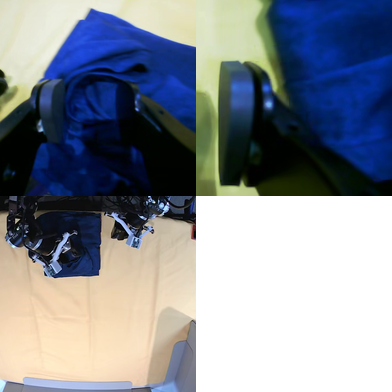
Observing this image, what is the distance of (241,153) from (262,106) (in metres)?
0.016

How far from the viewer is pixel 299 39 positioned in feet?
0.485

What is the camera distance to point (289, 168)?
3.19 inches

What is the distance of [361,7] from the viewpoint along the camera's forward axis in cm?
16.5

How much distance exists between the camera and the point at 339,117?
148 mm

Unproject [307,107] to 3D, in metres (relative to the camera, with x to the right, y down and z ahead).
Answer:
(0.006, 0.005, 0.145)

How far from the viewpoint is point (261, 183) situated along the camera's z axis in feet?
0.313

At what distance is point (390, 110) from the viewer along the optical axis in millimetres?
167

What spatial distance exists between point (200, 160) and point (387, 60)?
109mm

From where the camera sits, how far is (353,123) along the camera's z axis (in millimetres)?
152

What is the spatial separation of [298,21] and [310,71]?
26 millimetres

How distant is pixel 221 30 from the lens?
140 millimetres

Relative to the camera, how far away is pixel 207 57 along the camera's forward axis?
0.136 meters

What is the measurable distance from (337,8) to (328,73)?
3.6cm

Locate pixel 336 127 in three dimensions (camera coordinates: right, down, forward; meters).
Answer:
(0.018, 0.014, 0.147)

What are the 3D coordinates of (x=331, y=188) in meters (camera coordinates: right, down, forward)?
(0.008, 0.020, 0.067)

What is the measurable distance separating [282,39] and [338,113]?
4.5 cm

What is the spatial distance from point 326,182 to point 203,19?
4.01 inches
